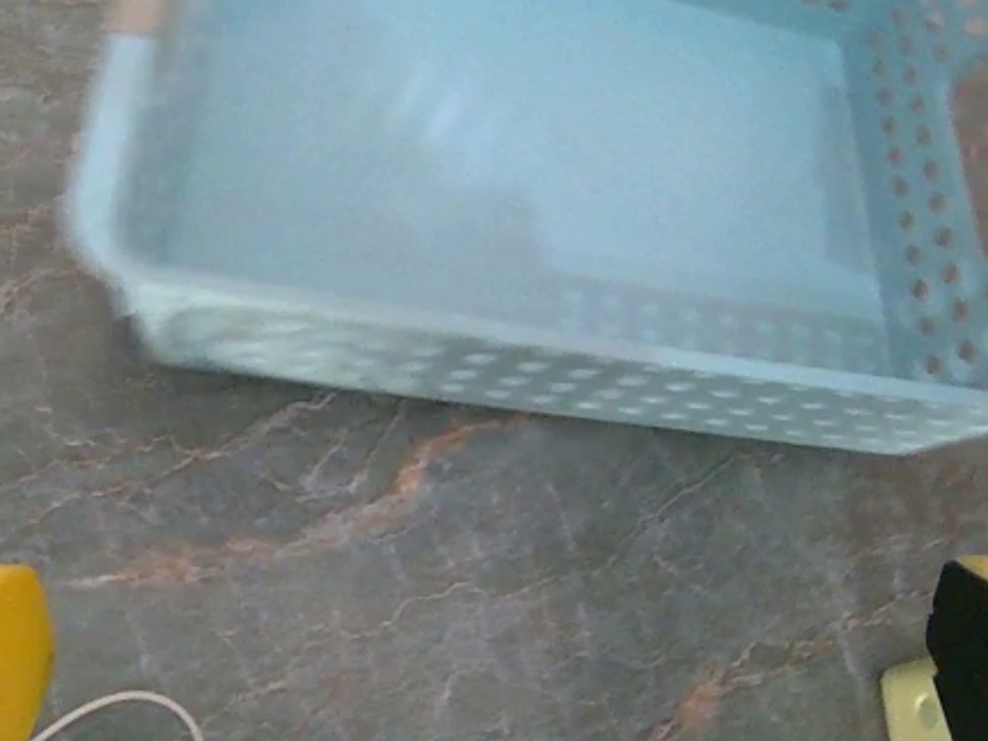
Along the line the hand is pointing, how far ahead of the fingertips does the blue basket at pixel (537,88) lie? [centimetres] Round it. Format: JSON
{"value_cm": 28}
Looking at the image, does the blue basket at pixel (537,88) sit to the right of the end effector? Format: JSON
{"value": true}
